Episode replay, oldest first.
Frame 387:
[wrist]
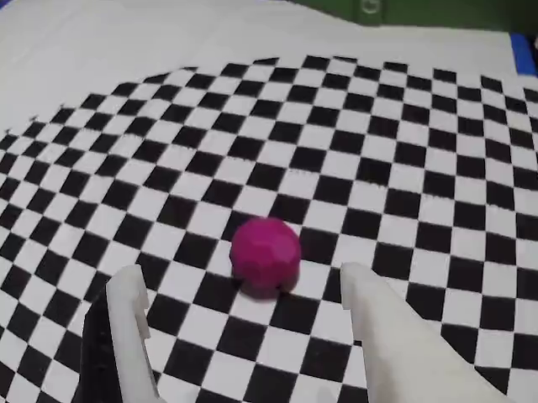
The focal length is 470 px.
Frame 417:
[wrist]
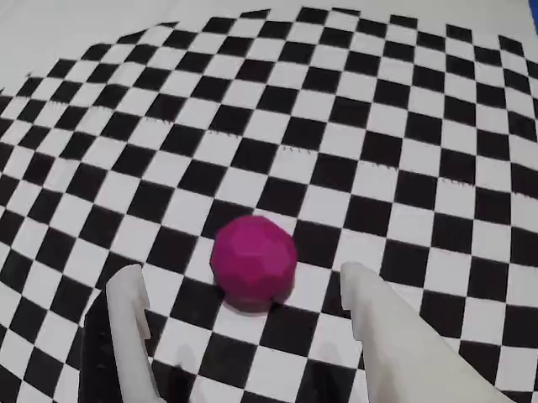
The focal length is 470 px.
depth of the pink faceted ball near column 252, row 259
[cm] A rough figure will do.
It's about 16 cm away.

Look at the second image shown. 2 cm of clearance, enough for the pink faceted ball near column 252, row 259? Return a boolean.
false

